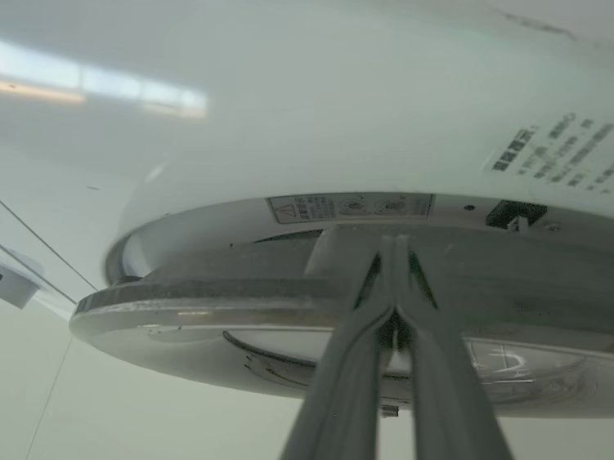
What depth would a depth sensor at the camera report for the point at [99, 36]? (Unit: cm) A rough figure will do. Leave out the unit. 11
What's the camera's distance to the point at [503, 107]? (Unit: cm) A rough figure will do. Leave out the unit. 10
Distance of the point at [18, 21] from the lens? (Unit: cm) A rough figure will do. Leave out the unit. 11
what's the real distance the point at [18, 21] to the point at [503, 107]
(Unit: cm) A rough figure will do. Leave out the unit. 12
